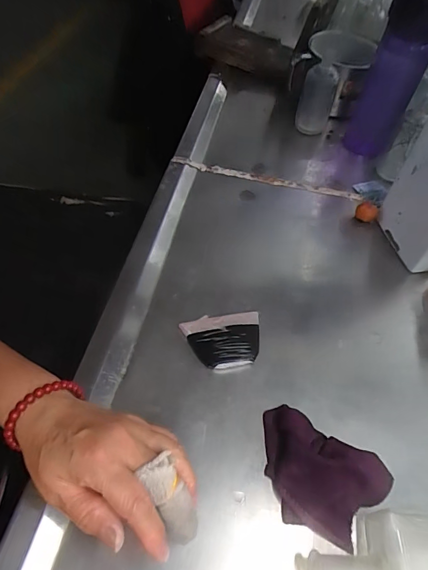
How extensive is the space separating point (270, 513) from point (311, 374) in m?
0.41

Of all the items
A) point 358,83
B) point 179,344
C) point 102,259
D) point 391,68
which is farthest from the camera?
point 102,259

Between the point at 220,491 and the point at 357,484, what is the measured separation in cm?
11.3

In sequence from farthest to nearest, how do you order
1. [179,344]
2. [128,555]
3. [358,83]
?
[358,83] > [179,344] > [128,555]

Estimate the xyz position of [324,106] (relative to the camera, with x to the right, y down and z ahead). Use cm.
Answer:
(17.3, -28.1, 61.5)

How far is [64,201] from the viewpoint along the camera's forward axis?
1.12m

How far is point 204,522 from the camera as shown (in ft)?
1.04

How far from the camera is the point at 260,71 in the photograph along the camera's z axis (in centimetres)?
76.8

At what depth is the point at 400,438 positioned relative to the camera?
636mm

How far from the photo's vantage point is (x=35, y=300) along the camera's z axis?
106.2 cm

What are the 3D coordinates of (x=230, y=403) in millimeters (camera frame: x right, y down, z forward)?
(16, 114, 375)

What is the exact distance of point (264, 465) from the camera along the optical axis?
0.35 meters

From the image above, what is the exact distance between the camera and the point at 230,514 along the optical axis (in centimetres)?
32.5

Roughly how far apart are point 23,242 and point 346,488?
1.02 meters

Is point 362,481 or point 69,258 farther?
point 69,258

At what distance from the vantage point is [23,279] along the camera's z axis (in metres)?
1.06

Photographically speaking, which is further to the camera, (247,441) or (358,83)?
(358,83)

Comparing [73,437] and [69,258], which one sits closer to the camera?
[73,437]

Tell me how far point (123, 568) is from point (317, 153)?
2.030ft

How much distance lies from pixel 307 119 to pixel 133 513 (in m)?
0.63

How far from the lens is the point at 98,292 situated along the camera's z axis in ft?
3.38

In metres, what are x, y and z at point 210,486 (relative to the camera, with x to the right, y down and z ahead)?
(-0.003, 0.172, 0.333)

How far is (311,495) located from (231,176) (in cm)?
44.2
